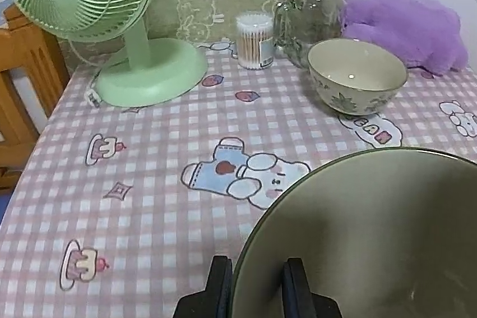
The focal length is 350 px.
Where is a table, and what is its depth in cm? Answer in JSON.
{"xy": [151, 150], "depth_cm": 38.4}
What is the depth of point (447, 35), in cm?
45.3
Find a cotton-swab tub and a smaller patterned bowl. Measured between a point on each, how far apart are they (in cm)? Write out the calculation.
Cotton-swab tub: at (254, 40), depth ≈ 45.2 cm
Smaller patterned bowl: at (355, 77), depth ≈ 42.3 cm
Offset in the image plane ≈ 14.4 cm
Depth offset = 45.2 − 42.3 = 2.9 cm
Distance = √(offset in the image plane² + depth offset²) = √(14.4² + 2.9²) = 14.7 cm
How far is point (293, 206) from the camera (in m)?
0.118
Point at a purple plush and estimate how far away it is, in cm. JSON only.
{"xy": [408, 32], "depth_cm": 45.3}
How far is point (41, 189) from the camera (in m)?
0.346
